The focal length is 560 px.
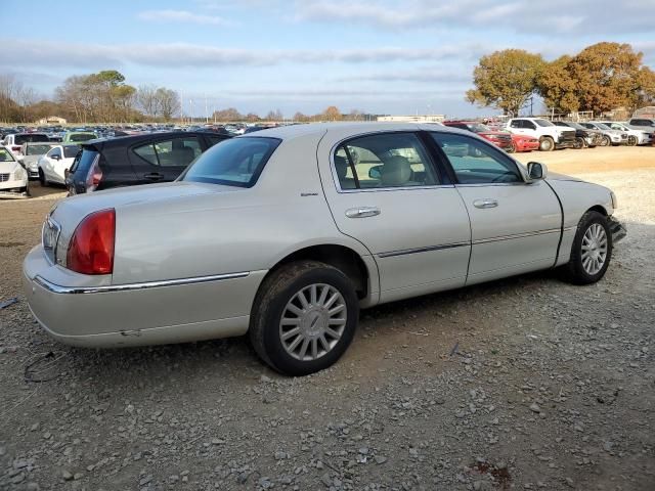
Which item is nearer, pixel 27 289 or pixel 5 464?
pixel 5 464

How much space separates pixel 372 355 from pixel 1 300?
3.57m

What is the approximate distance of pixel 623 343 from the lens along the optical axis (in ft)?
13.1

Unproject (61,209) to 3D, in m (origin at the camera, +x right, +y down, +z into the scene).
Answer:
(-1.69, -0.23, 3.56)

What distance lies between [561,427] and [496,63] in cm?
6562

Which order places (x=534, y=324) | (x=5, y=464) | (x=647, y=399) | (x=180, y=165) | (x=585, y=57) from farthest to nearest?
(x=585, y=57) → (x=180, y=165) → (x=534, y=324) → (x=647, y=399) → (x=5, y=464)

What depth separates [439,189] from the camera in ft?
13.5

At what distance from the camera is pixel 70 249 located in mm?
3121

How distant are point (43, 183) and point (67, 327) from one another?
16784 millimetres

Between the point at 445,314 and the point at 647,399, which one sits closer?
the point at 647,399

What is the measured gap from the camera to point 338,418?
10.2 ft

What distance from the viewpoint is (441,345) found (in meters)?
4.02

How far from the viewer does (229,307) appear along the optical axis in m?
3.28

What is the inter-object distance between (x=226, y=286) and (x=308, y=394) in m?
0.82

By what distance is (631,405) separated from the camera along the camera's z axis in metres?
3.17

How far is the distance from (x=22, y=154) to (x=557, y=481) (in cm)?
2112

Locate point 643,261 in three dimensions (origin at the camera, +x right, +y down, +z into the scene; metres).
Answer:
(3.42, 0.17, 6.06)

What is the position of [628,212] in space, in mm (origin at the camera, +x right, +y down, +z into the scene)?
(4974, -549, 9242)

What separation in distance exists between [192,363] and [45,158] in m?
15.6

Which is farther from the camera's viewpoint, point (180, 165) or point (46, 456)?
point (180, 165)

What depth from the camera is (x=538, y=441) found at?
9.37ft

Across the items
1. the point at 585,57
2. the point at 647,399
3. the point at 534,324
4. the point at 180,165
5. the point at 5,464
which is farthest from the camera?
the point at 585,57

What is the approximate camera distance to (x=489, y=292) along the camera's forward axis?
5.11m
